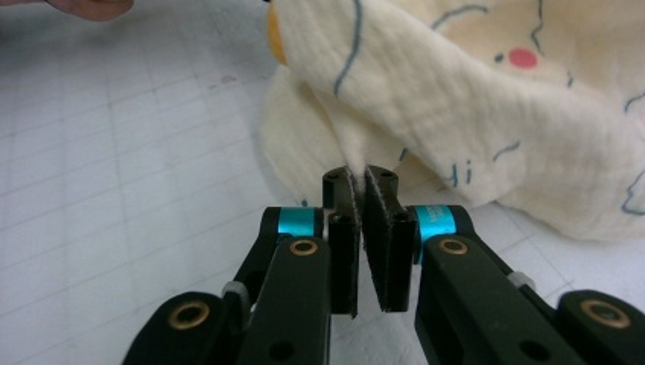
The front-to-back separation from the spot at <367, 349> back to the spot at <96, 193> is 3.8 cm.
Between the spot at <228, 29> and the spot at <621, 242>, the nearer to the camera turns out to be the spot at <621, 242>.
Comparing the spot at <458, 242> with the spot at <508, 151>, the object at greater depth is the spot at <508, 151>.
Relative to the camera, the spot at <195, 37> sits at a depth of 21.0 cm.
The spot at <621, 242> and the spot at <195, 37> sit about 24.2 cm from each other.
